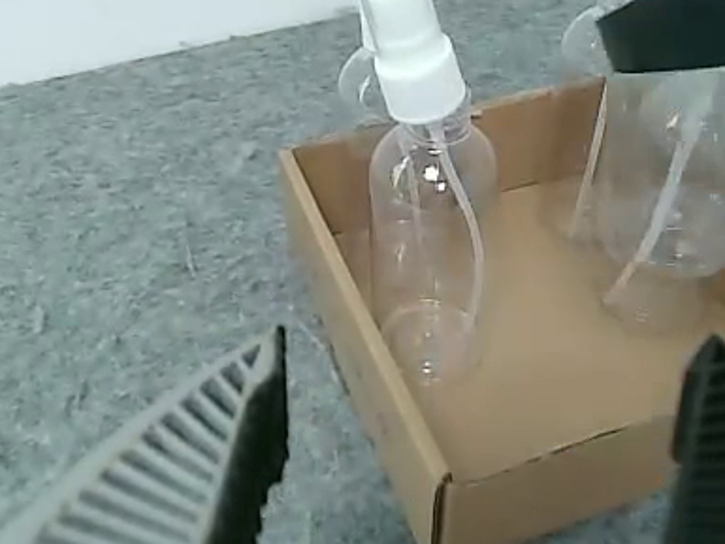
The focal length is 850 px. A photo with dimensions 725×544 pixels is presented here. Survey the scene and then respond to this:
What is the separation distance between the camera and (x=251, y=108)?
1.237ft

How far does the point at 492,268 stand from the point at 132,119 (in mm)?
176

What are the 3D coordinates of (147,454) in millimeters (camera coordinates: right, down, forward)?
(-24, 21, 99)

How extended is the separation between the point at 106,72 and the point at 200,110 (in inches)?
2.29

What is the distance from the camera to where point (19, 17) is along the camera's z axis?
1.482 ft

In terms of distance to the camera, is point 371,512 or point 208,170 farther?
point 208,170

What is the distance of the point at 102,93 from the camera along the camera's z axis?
39.0 centimetres

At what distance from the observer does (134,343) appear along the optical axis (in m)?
0.296

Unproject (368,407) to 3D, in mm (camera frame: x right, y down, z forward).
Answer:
(2, 40, 252)

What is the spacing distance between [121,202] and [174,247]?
0.037 meters

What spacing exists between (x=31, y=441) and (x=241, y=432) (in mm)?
191

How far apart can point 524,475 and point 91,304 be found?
6.79 inches

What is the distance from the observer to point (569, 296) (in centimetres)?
30.6

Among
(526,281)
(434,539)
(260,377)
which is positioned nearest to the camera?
(260,377)

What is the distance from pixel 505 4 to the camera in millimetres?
480

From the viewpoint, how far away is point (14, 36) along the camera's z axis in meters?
0.455

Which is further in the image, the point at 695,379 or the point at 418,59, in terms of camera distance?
the point at 418,59

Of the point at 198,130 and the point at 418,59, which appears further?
the point at 198,130

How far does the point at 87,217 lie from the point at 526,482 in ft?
0.682

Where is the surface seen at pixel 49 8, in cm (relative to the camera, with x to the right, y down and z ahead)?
(-16.8, -14.2, 45.2)

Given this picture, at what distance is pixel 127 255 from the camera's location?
32.5 cm

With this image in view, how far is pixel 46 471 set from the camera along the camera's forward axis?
10.34 inches

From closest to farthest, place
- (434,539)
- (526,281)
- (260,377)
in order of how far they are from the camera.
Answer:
(260,377), (434,539), (526,281)
